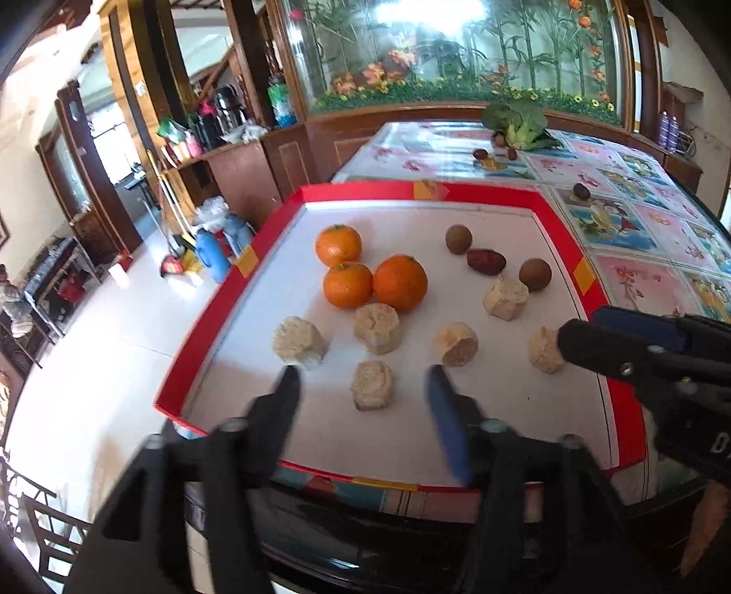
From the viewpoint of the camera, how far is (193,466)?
0.190 feet

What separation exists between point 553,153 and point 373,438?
58.1cm

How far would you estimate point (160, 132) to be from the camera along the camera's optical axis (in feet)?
3.923

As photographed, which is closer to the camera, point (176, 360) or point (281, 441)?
point (281, 441)

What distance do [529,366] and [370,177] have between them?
12.50 inches

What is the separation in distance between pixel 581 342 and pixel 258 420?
0.406ft

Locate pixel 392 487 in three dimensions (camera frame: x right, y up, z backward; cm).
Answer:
(1.1, -7.0, -8.8)

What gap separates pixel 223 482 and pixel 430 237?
23.1 cm

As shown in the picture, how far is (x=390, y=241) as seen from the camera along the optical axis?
0.790 ft

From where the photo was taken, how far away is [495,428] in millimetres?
71

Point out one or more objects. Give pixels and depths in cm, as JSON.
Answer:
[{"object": "dark red date", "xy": [485, 262], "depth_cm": 18.9}]

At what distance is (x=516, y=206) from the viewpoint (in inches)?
9.90

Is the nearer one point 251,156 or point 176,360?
point 176,360

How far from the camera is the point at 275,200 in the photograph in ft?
4.815

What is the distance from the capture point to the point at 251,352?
0.578 feet

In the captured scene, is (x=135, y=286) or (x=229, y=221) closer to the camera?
(x=229, y=221)

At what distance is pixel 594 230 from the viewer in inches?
8.83

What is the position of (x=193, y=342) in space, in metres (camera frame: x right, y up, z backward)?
(-0.112, -0.027, -0.161)
